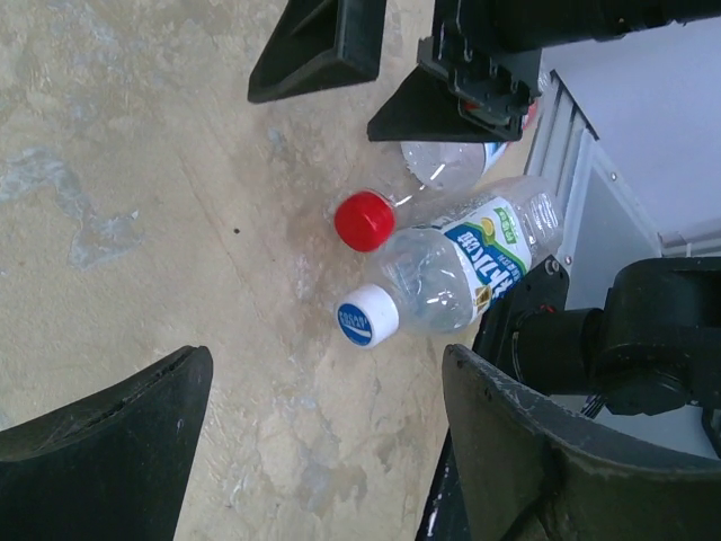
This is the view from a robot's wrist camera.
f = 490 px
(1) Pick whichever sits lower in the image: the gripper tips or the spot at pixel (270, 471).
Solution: the spot at pixel (270, 471)
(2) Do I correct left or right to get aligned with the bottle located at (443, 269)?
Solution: right
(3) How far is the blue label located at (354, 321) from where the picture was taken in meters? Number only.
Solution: 0.256
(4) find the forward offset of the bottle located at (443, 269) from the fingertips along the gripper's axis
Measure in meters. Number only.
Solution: 0.102
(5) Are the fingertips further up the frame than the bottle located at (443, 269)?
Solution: no
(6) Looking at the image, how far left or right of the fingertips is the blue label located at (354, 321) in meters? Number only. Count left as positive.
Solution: -0.010
